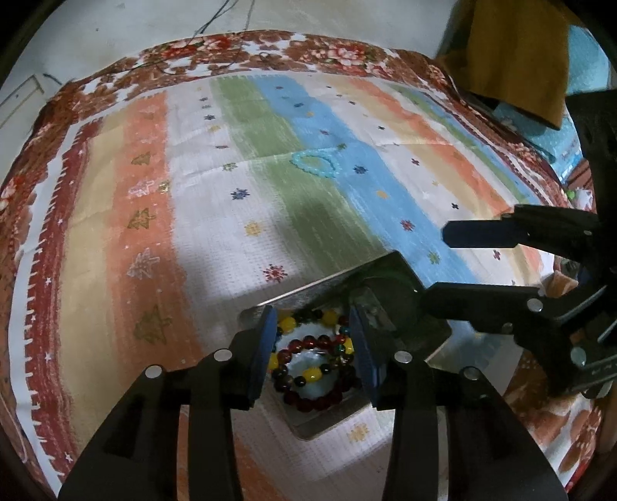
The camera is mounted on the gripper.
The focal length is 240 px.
The direct distance between the surface at (515, 251) and the surface at (454, 288) works out to 16.8 inches.
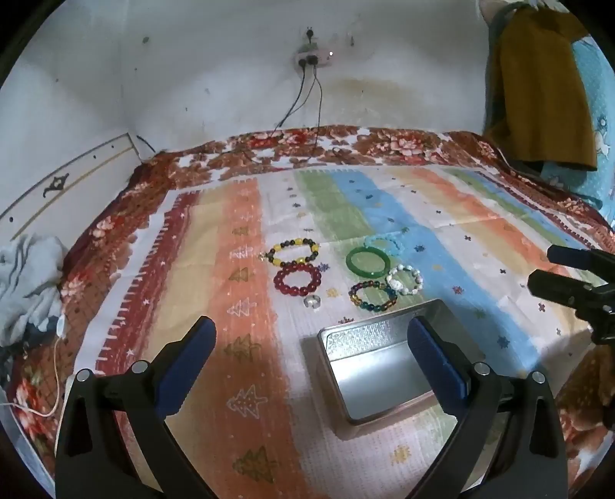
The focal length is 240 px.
The direct distance between the surface at (437, 134) and the surface at (185, 371) works out to 54.0 inches.
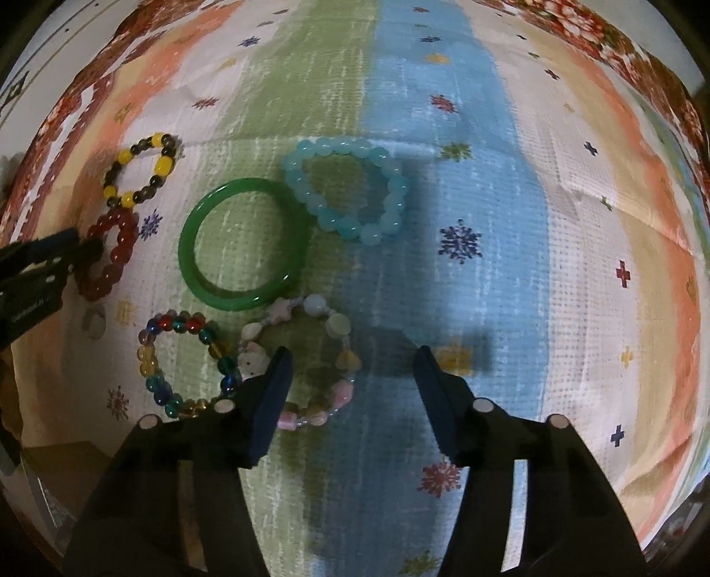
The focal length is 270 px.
The direct distance between the surface at (421, 276) and the surface at (436, 501) works out to 4.6 inches.
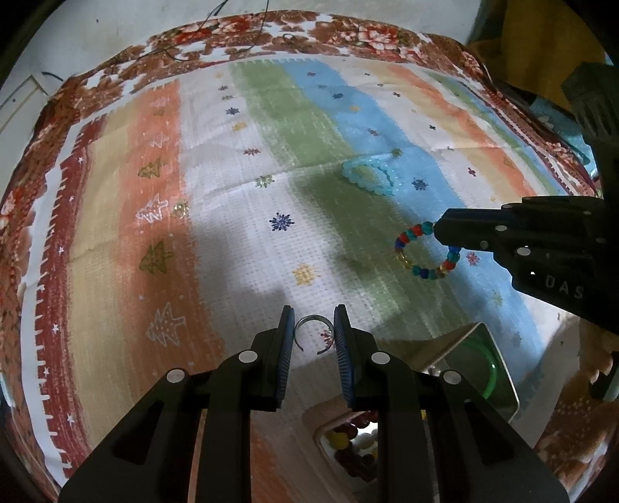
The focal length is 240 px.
The direct distance between the surface at (400, 274) and the surface at (246, 356) works out to 7.4 inches.
